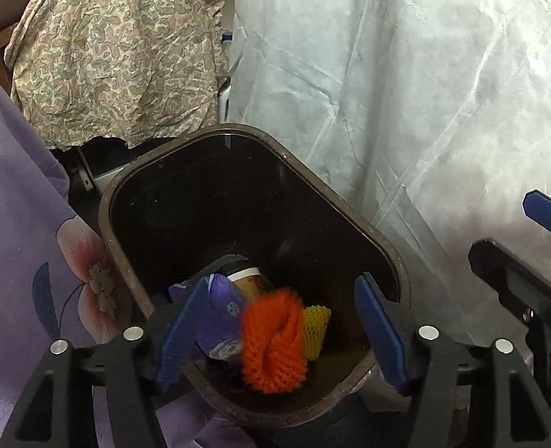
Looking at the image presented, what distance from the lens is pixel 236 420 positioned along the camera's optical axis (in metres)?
0.157

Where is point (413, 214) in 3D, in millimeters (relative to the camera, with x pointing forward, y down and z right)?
(249, -8, 135)

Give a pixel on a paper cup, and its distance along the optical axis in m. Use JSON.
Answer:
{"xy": [246, 281], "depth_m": 0.446}

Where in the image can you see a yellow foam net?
[317,329]

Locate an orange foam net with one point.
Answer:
(276, 345)

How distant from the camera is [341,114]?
33.8 centimetres

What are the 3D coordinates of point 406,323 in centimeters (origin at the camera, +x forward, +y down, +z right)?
(8.0, 3.3, 4.2)

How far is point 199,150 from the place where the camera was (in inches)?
12.44

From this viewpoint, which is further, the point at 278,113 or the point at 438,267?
the point at 278,113

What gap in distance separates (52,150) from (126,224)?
561 mm

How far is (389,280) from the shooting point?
0.243m

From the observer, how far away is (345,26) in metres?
0.266

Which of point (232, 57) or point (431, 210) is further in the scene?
point (232, 57)

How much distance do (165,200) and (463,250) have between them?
1.091 feet

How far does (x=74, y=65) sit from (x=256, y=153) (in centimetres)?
51.9

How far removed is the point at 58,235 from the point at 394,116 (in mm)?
320

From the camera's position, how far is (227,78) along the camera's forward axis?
2.400 ft

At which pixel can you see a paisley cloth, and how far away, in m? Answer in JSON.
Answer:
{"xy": [117, 48], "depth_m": 0.455}

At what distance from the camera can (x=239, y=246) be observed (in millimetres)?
507

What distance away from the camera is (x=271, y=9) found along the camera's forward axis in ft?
1.028

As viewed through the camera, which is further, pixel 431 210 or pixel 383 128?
pixel 383 128

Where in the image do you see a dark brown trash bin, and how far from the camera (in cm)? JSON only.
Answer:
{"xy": [371, 229], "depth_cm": 25.8}

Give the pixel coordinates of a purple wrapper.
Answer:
(217, 315)
